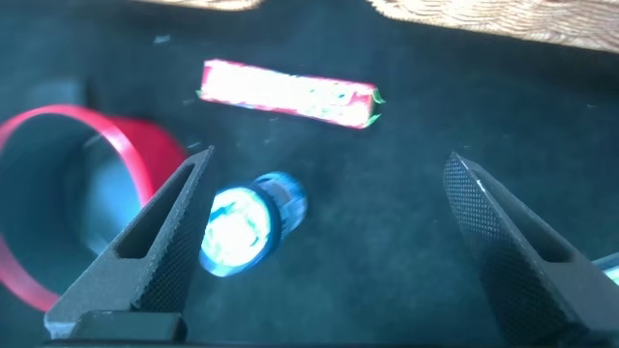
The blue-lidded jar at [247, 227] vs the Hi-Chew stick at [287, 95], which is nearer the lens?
blue-lidded jar

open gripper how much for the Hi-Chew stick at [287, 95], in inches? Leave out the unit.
1.1

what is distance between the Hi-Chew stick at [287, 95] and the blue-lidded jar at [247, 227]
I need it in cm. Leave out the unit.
10.1

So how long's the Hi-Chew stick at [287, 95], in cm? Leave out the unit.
12.9

